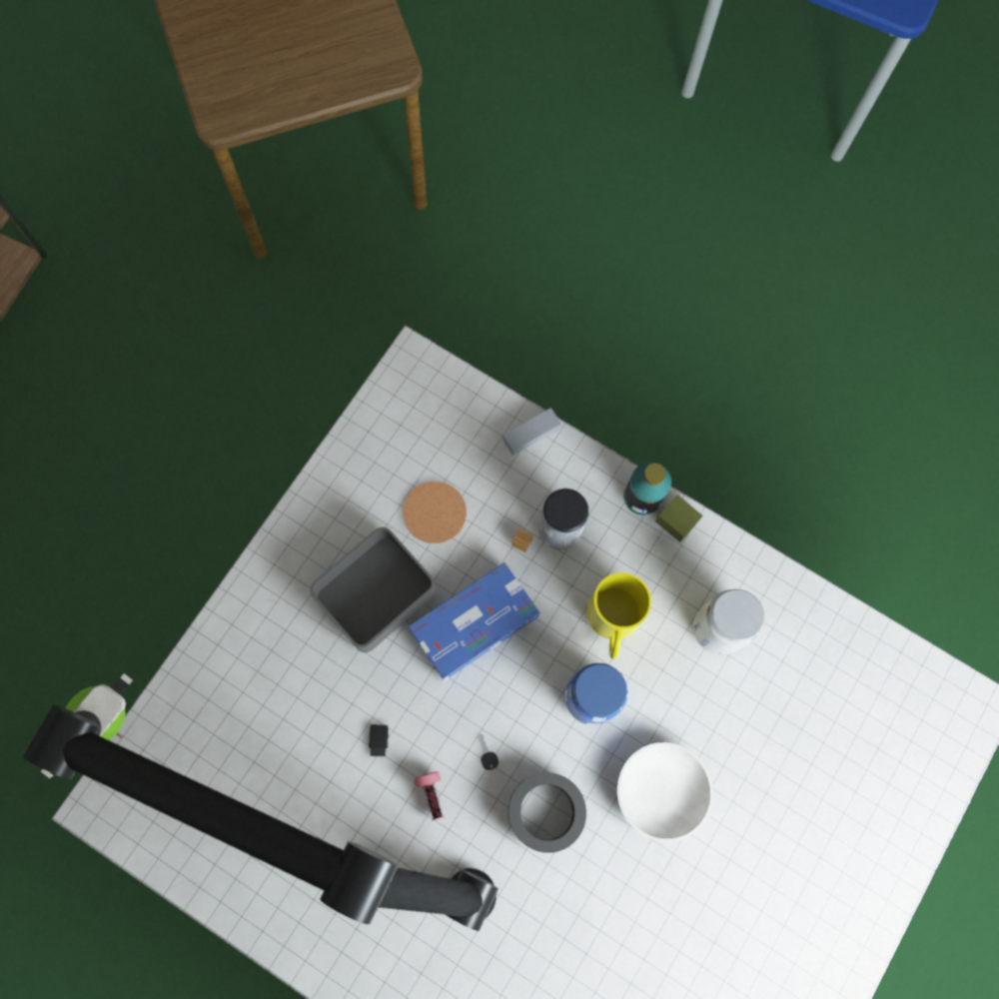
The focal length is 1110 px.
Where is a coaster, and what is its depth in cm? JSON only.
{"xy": [435, 511], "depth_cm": 170.9}
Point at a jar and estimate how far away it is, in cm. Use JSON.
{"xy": [596, 693], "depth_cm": 152.2}
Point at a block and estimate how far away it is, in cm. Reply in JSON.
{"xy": [678, 518], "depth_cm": 167.9}
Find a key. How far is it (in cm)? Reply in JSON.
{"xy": [488, 755], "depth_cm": 161.6}
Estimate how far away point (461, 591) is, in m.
1.641
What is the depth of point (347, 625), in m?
1.661
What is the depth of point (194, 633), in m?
1.656
